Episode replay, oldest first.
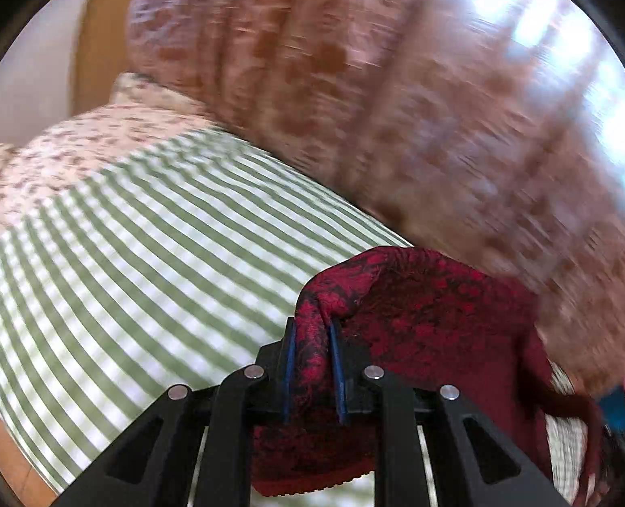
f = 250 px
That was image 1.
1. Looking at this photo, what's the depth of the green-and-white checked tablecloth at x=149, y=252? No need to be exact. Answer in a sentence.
The green-and-white checked tablecloth at x=149, y=252 lies at roughly 0.22 m from the camera.
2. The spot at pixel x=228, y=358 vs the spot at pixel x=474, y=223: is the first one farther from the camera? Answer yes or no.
No.
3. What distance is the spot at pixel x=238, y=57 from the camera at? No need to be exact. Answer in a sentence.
The distance between the lens and the spot at pixel x=238, y=57 is 0.32 m.
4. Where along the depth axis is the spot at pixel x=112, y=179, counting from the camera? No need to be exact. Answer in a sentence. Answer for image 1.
The photo places the spot at pixel x=112, y=179 at a depth of 0.25 m.
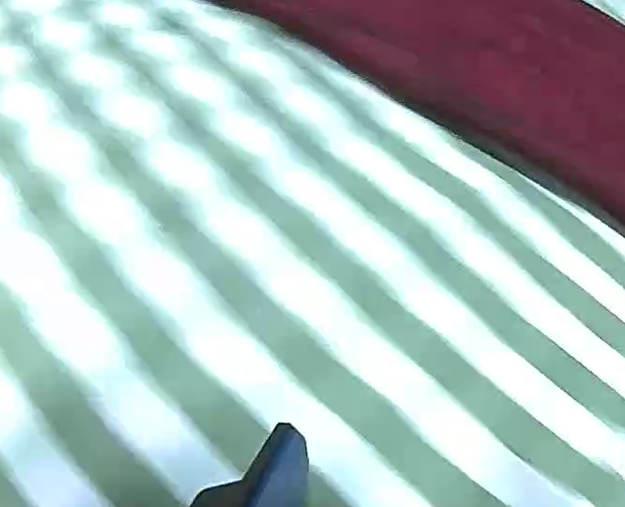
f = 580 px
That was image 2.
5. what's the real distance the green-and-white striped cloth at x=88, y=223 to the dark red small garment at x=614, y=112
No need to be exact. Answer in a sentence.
The distance of the green-and-white striped cloth at x=88, y=223 from the dark red small garment at x=614, y=112 is about 0.21 m.
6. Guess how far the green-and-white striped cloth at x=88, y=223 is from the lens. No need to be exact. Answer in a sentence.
From where the picture was taken, the green-and-white striped cloth at x=88, y=223 is about 0.15 m away.
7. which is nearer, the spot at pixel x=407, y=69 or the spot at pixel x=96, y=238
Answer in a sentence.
The nearer to the camera, of the spot at pixel x=407, y=69 and the spot at pixel x=96, y=238, is the spot at pixel x=96, y=238.
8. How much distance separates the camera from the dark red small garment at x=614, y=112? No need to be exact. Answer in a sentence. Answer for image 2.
The z-distance from the camera to the dark red small garment at x=614, y=112 is 0.22 m.
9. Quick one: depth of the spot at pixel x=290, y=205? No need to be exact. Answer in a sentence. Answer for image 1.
The z-distance from the camera to the spot at pixel x=290, y=205 is 0.35 m.
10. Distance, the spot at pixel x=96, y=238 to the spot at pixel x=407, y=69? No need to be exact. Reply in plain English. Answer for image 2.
Straight-line distance, the spot at pixel x=96, y=238 to the spot at pixel x=407, y=69: 0.13 m.
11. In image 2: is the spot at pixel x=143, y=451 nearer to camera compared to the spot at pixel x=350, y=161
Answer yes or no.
Yes.
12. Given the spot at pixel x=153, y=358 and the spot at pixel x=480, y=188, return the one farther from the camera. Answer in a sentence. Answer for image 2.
Between the spot at pixel x=153, y=358 and the spot at pixel x=480, y=188, the greater distance from the camera belongs to the spot at pixel x=480, y=188.
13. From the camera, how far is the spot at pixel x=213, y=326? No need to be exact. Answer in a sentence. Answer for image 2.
The range from the camera to the spot at pixel x=213, y=326 is 0.15 m.
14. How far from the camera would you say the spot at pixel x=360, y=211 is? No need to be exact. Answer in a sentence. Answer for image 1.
The photo places the spot at pixel x=360, y=211 at a depth of 0.42 m.
